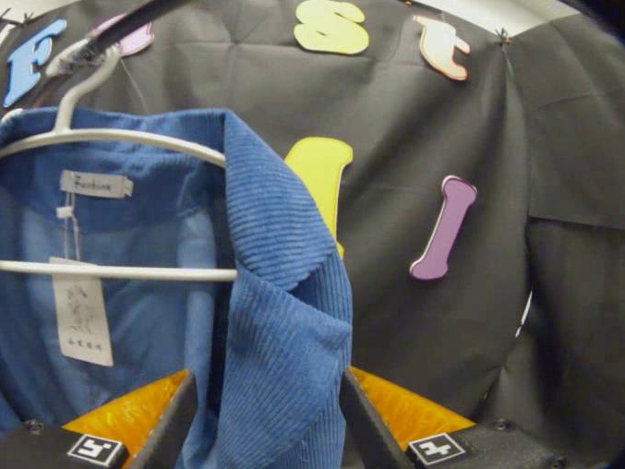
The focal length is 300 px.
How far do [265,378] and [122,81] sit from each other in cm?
72.7

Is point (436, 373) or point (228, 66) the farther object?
point (436, 373)

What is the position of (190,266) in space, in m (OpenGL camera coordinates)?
(-0.075, -0.022, -0.170)

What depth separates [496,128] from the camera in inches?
28.55

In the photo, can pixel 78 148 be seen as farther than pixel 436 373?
No

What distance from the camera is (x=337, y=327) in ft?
0.489

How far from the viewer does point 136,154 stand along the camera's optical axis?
0.500 ft

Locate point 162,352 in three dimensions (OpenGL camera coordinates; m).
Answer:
(-0.106, -0.096, -0.177)

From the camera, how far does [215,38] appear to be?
0.545 metres

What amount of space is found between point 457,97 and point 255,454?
3.102ft

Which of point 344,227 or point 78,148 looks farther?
point 344,227

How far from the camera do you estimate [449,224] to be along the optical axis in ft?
2.249

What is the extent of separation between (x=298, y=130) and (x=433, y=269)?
484 mm

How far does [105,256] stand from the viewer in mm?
157

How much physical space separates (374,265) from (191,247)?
51.8 centimetres

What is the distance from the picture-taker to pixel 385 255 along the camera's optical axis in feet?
2.108

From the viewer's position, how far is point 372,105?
63.9 centimetres
